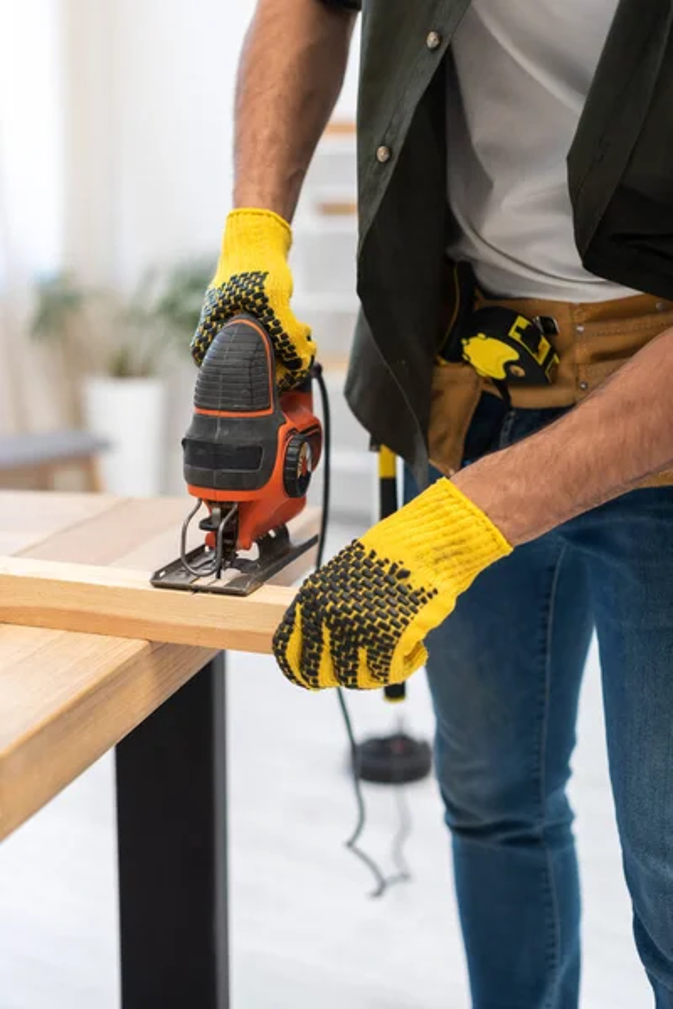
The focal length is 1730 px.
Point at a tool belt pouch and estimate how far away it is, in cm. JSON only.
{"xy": [482, 364], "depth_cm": 139.6}
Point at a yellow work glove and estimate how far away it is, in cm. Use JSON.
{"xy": [387, 594], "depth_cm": 120.0}
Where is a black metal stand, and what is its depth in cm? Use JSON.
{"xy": [174, 853], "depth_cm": 148.4}
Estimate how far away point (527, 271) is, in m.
1.382
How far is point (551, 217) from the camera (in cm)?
134.5
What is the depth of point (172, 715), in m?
1.451
